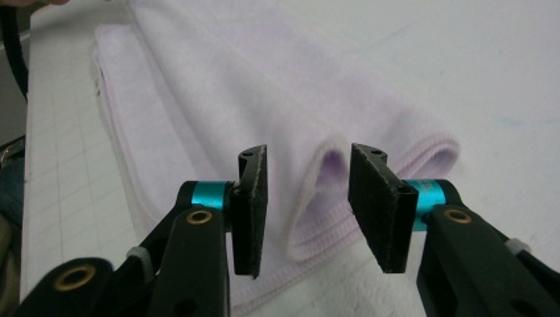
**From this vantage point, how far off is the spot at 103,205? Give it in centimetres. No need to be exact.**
Approx. 20 cm

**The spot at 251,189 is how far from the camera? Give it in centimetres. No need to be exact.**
Approx. 8 cm

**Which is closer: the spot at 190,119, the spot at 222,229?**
The spot at 222,229

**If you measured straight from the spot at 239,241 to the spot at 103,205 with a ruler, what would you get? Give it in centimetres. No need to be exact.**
Approx. 16 cm

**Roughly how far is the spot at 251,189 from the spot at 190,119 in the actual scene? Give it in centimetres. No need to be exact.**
Approx. 16 cm

